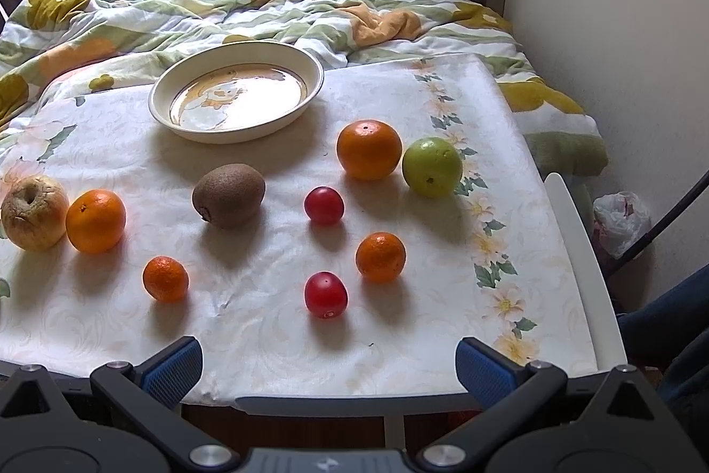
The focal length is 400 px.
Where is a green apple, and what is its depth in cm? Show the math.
Location: (431, 160)
Opposite edges: (432, 137), (432, 197)
Span in pixels = 197 - 137 = 60 px
True span ≈ 5.2 cm
Distance from the camera = focal length × true span / span in pixels = 400 × 5.2 / 60 = 34.7 cm
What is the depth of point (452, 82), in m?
0.463
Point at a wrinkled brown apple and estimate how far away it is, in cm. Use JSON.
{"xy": [34, 208], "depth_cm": 27.6}
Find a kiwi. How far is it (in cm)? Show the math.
Location: (230, 193)
Opposite edges: (201, 216), (259, 172)
Span in pixels = √((259 - 201)² + (216 - 172)²) = 73 px
True span ≈ 5.9 cm
Distance from the camera = focal length × true span / span in pixels = 400 × 5.9 / 73 = 32.3 cm
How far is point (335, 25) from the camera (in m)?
0.828
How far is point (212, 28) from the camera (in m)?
0.853
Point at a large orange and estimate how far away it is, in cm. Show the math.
Location: (369, 148)
Opposite edges: (337, 152), (402, 148)
Span in pixels = √((402 - 337)² + (152 - 148)²) = 65 px
True span ≈ 5.7 cm
Distance from the camera = focal length × true span / span in pixels = 400 × 5.7 / 65 = 35.1 cm
